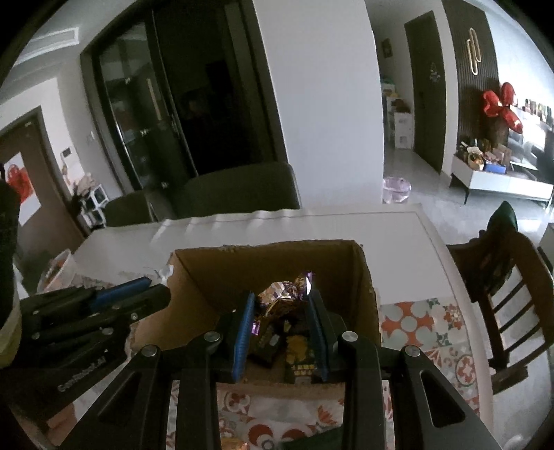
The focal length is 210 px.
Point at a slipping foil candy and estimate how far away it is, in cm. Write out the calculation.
Pixel: (281, 297)
Edges: (260, 305), (310, 289)
Size in pixels = √((310 − 260)² + (305 − 289)²) = 52 px
Actual size ≈ 2.9 cm
Depth = focal length × actual size / size in pixels = 210 × 2.9 / 52 = 11.7 cm
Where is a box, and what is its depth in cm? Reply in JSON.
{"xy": [206, 283], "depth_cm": 29.1}
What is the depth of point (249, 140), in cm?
135.0
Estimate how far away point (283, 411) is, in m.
0.210
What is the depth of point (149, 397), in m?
0.042
